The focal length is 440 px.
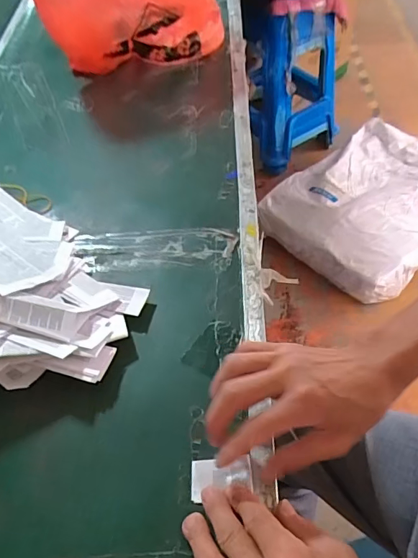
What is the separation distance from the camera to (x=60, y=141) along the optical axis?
68.7cm

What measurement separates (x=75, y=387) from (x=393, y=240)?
3.796ft

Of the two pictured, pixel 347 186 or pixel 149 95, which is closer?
pixel 149 95

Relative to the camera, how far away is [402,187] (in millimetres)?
1461

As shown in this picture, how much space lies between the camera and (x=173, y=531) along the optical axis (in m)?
0.313

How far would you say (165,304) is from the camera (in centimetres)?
47.0

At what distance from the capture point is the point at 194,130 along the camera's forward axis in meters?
0.686

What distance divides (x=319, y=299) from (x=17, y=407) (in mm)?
1129

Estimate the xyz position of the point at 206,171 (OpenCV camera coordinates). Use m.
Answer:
(0.001, -0.126, 0.622)

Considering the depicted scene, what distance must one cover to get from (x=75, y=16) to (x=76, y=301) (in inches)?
17.79

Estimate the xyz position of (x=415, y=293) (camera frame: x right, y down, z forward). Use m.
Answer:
(0.663, 0.059, 1.377)

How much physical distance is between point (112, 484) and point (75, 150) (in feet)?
1.542

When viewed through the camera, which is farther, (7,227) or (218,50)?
(218,50)

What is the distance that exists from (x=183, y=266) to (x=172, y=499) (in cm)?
25.6

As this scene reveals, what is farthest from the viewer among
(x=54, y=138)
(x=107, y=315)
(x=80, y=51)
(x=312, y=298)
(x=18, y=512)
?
(x=312, y=298)

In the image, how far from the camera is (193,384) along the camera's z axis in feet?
1.318

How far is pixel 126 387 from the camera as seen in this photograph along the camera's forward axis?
0.407 metres

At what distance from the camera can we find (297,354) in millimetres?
326

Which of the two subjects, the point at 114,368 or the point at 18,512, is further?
the point at 114,368

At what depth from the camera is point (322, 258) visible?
136.6 centimetres

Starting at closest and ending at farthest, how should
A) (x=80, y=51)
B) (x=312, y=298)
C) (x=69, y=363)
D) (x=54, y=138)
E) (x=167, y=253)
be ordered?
1. (x=69, y=363)
2. (x=167, y=253)
3. (x=54, y=138)
4. (x=80, y=51)
5. (x=312, y=298)

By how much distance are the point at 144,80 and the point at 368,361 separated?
617mm

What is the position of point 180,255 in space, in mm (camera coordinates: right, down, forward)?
(-29, -18, 520)
